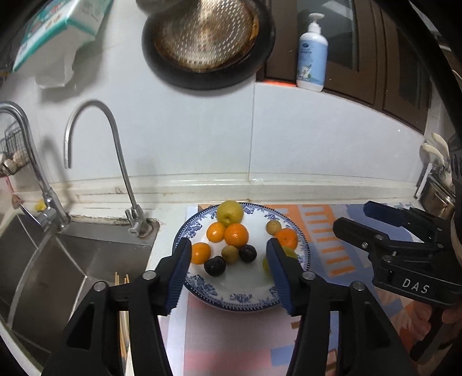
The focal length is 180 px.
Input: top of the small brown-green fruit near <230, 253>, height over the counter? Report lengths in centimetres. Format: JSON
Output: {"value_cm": 2.4}
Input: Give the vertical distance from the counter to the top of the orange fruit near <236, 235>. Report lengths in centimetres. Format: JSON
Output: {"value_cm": 3.8}
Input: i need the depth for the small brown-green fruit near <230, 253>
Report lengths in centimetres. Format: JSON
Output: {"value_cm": 24.4}
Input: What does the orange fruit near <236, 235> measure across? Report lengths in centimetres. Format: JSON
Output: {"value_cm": 3.7}
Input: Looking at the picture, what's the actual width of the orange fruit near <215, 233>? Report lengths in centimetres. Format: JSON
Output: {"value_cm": 2.9}
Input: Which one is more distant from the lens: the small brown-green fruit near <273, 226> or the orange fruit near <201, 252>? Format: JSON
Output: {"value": "small brown-green fruit"}
